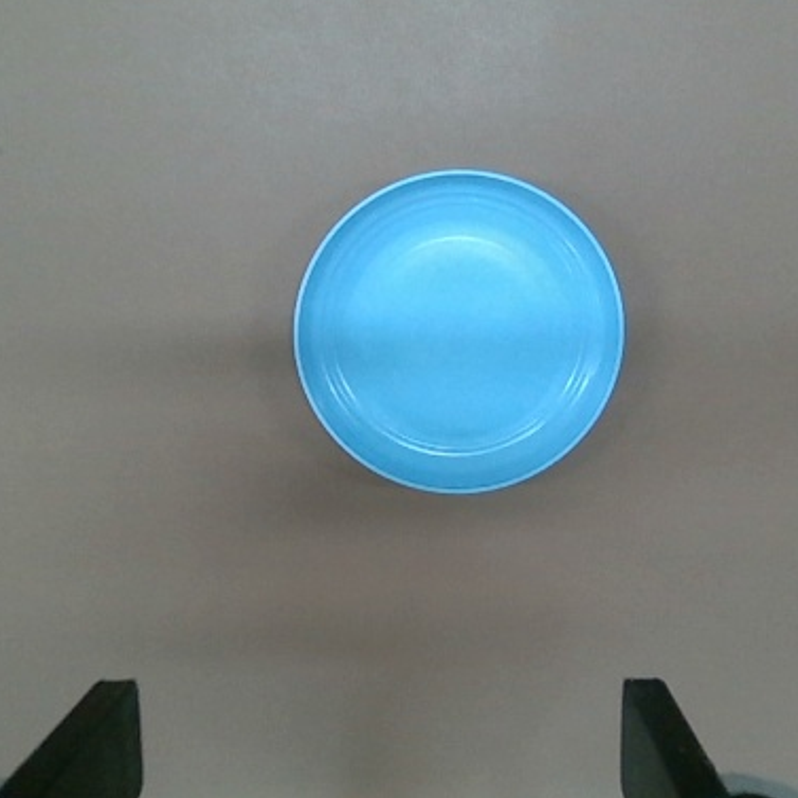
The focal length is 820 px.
In gripper coordinates, how is the blue plate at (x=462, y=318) offset from the fingertips? Measure in m. Reply in plain English.
To get to the blue plate: 0.027 m to the right, 0.073 m up and 0.350 m forward.
